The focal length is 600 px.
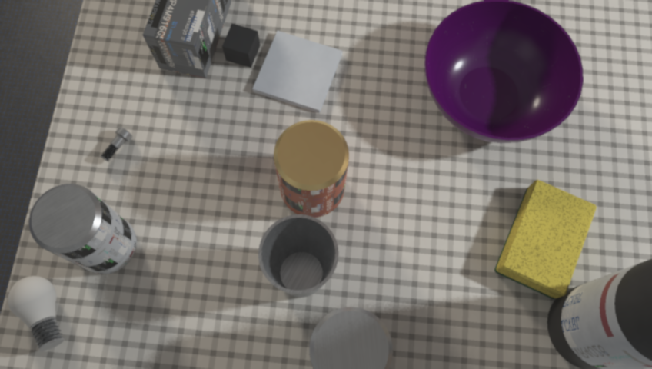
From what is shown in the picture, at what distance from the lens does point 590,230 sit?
681mm

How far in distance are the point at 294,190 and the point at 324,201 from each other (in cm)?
4.4

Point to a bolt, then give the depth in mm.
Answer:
[116, 143], 690 mm

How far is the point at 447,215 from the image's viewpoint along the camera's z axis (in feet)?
2.244

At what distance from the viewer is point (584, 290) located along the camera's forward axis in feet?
1.896

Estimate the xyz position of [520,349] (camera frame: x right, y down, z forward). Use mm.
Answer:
(206, 175, 639)

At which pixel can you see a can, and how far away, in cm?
[311,167], 58.3 cm

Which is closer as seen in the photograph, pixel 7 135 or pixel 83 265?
pixel 83 265

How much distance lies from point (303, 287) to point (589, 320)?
0.931 feet

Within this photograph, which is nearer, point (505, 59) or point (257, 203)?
point (257, 203)

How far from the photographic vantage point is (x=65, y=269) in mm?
659

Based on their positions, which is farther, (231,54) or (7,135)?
(7,135)

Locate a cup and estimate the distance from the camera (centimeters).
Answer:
(298, 254), 66.4 centimeters

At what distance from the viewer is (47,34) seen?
1.485 meters

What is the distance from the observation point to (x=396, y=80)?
0.736 m

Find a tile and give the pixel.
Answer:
(297, 71)

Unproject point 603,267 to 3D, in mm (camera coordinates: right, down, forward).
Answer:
(307, 92, 668)

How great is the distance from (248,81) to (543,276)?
0.404m

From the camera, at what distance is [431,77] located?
698mm

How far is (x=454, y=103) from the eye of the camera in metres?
0.720

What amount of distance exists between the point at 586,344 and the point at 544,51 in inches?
13.40
